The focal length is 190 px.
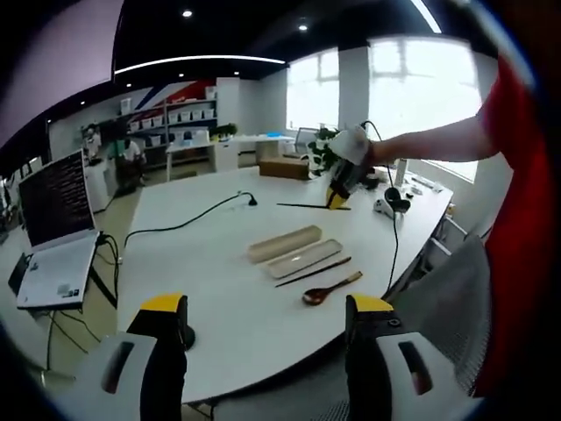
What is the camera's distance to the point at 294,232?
56.4 cm

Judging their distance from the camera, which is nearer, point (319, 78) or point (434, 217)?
point (434, 217)

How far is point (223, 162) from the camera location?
11.042 feet

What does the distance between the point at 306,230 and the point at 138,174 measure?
16.524ft

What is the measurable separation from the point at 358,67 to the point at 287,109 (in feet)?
8.64

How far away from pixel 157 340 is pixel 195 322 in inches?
12.71

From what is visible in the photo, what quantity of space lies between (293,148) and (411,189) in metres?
2.92

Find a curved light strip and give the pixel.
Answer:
(202, 57)

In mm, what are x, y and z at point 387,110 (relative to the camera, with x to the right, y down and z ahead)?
(1756, -1599, 2188)

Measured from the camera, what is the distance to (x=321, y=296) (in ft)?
1.21

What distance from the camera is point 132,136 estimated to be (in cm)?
434.9

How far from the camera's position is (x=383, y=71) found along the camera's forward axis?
1.94 metres

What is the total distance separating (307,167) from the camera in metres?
1.10

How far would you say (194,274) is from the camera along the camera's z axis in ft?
1.40

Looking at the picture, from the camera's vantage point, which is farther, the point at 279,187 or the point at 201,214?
the point at 279,187

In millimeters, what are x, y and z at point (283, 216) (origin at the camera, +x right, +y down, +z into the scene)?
(29, 12, 702)

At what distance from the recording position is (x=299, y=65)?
367.0 cm

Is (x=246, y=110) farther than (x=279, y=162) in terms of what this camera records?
Yes
